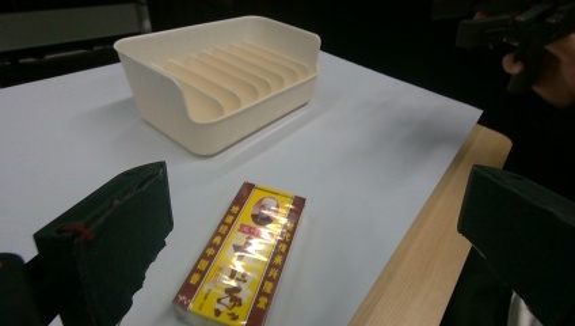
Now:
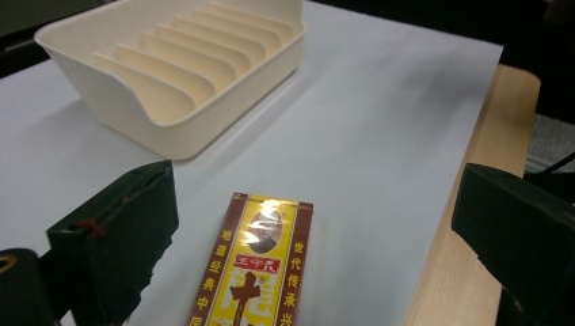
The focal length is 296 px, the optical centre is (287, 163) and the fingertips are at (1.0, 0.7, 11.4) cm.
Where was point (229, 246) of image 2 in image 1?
[236, 217]
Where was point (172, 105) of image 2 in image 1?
[206, 109]
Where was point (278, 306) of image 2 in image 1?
[268, 262]
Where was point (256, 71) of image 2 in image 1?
[275, 96]
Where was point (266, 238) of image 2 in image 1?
[265, 216]
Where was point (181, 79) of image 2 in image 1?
[215, 91]
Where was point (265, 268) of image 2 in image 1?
[261, 236]
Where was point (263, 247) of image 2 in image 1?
[262, 222]
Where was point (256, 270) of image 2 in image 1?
[254, 236]
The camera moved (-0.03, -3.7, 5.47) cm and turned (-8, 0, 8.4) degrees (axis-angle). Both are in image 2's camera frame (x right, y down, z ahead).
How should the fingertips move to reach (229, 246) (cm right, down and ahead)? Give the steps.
Match in image 1: (236, 217)
Lens distortion: small
With the camera's turn undone = (236, 217) rotated by (8, 0, -8.4) degrees = (242, 182)
Shift in y = 182 − 246 = -64 px
Pixels from centre = 182 − 163 = 19 px
Depth = (focal length × move down − pixels from centre × move ahead) ÷ shift = (296 × (-3.7) − 19 × 5.47) ÷ (-64) = (-1095.2 − 103.93) ÷ (-64) = -1199.13 ÷ (-64) = 18.7 cm
Right of the camera = (x − centre x) × depth ÷ focal length = (229 − 287) × 18.7 ÷ 296 = -3.7 cm
Down from the camera = (y − centre y) × depth ÷ focal length = (246 − 163) × 18.7 ÷ 296 = 5.2 cm
From the fingertips = (right, down, depth) − fingertips = (-3.7, 5.2, 18.7) − (1.0, 0.7, 11.4) = (-4.7, 4.5, 7.3) cm
If I closed now, would that point be between the fingertips? no
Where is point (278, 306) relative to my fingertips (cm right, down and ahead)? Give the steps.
Match in image 1: (268, 262)
Lens distortion: small
With the camera's turn undone = (268, 262) rotated by (8, 0, -8.4) degrees = (280, 220)
Shift in y = 220 − 306 = -86 px
Pixels from centre = 220 − 163 = 57 px
Depth = (focal length × move down − pixels from centre × move ahead) ÷ shift = (296 × (-3.7) − 57 × 5.47) ÷ (-86) = (-1095.2 − 311.79) ÷ (-86) = -1406.99 ÷ (-86) = 16.4 cm
Right of the camera = (x − centre x) × depth ÷ focal length = (278 − 287) × 16.4 ÷ 296 = -0.5 cm
Down from the camera = (y − centre y) × depth ÷ focal length = (306 − 163) × 16.4 ÷ 296 = 7.9 cm
From the fingertips = (right, down, depth) − fingertips = (-0.5, 7.9, 16.4) − (1.0, 0.7, 11.4) = (-1.5, 7.2, 5.0) cm
If I closed now, would that point be between the fingertips? no
